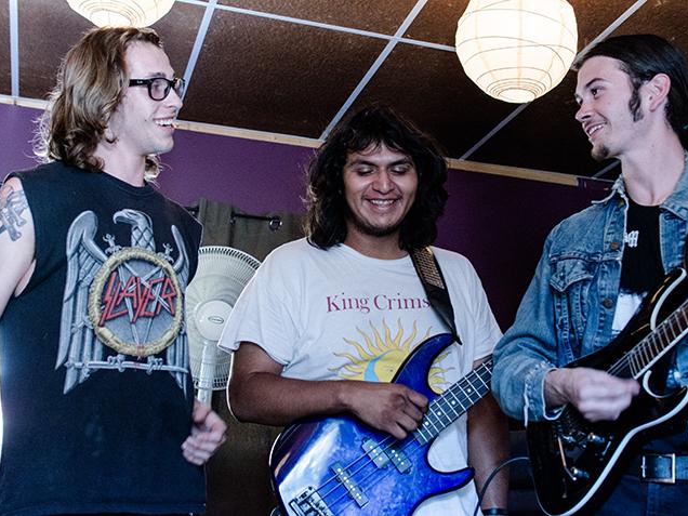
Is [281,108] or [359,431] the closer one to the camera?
[359,431]

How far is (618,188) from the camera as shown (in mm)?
1910

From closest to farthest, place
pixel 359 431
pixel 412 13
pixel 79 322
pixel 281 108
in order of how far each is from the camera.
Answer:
pixel 79 322, pixel 359 431, pixel 412 13, pixel 281 108

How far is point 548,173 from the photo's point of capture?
502 centimetres

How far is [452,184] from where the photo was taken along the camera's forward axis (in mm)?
4806

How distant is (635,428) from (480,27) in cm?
169

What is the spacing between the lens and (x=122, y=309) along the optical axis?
1.60 meters

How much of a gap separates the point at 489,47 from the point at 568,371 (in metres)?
1.57

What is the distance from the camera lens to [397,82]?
3.88 m

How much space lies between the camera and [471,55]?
2.96 meters

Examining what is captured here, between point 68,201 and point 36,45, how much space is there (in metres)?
2.35

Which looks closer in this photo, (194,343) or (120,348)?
(120,348)

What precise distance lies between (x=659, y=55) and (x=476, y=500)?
3.85ft

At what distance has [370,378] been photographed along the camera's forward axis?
7.25 ft

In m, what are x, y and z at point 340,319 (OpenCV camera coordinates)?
(-0.01, 0.16, 2.26)

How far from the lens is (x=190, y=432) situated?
1.65 metres

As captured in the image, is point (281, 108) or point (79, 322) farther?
point (281, 108)

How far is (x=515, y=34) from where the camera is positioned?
282 cm

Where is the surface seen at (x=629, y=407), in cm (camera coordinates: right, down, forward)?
(54, 28, 160)

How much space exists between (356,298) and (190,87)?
207 cm

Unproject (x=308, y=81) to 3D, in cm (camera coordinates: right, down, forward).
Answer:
(-16, -81, 389)

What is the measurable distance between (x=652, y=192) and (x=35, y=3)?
254 centimetres

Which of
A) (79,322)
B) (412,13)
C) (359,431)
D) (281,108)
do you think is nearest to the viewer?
(79,322)
